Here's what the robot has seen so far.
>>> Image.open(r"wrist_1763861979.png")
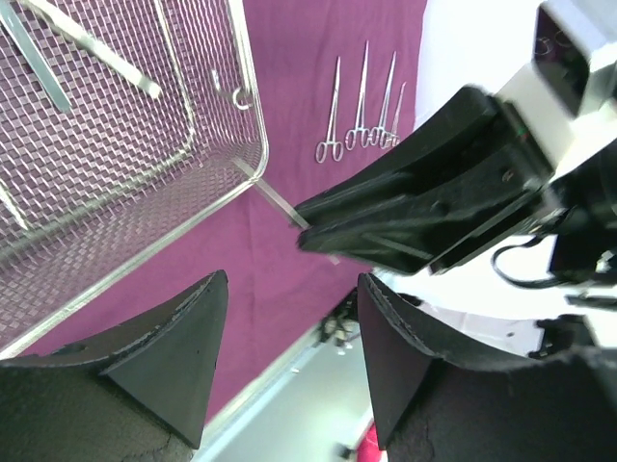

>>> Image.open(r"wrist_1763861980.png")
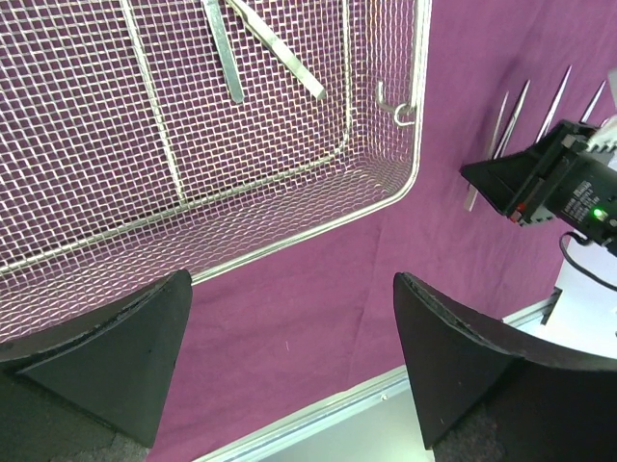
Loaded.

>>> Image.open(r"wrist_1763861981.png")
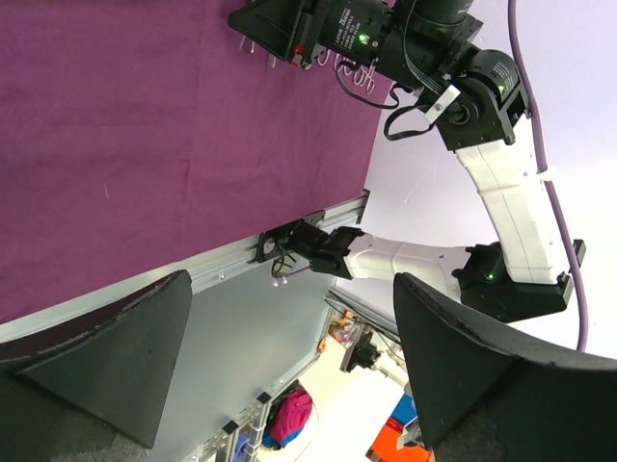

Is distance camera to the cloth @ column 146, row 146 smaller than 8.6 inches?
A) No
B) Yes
A
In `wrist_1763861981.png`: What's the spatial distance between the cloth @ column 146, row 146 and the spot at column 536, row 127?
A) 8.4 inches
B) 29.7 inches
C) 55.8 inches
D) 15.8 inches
D
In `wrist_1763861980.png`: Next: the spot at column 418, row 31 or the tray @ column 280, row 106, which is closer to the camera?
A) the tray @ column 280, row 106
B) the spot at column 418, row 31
B
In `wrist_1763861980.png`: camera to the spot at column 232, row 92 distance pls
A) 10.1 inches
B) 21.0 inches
A
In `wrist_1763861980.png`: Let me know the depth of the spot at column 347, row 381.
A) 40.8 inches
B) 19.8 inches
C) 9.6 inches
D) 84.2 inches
B
